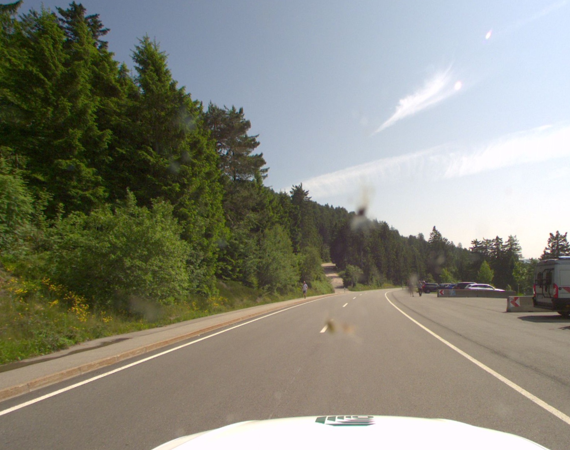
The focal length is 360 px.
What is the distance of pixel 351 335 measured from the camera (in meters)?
9.90

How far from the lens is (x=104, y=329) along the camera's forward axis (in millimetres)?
11644

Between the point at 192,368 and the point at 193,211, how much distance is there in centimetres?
1687

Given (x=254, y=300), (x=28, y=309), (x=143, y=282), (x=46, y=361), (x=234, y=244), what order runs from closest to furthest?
(x=46, y=361)
(x=28, y=309)
(x=143, y=282)
(x=254, y=300)
(x=234, y=244)

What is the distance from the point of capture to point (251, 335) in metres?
10.7

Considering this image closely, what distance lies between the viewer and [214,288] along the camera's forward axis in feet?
76.9

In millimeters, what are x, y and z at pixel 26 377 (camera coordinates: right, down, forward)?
(-4165, 2488, 6214)

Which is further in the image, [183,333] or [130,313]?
[130,313]

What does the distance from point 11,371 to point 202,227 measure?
50.0 feet

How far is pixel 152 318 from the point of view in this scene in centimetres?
1474

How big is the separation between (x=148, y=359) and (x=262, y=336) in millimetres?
3456

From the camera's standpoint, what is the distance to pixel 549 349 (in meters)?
6.90

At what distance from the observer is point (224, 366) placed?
666 cm

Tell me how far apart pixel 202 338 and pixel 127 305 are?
5531 mm

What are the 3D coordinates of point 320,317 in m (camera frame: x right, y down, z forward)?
(1.57, 4.06, 15.46)

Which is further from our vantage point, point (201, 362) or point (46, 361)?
point (46, 361)

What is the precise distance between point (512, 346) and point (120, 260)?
12722mm

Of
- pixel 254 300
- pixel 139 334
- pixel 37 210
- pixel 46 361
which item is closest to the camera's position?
pixel 46 361

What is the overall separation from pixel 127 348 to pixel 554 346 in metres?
9.97

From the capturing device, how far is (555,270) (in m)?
12.9

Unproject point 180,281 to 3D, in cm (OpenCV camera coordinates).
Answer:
(-470, 266, 1711)

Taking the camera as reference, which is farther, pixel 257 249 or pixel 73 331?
pixel 257 249

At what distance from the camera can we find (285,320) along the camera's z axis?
15.0 meters
